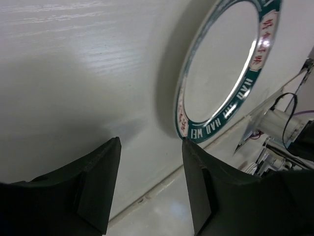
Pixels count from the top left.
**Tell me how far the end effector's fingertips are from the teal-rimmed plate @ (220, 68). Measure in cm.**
12.2 cm

